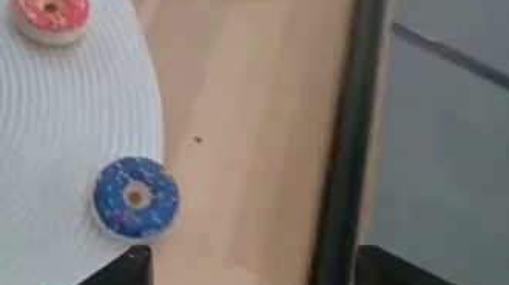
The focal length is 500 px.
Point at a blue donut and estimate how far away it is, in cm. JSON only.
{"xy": [138, 194], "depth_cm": 27.4}
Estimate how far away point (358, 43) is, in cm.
40.4
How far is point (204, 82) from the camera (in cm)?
34.5
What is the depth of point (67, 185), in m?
0.280
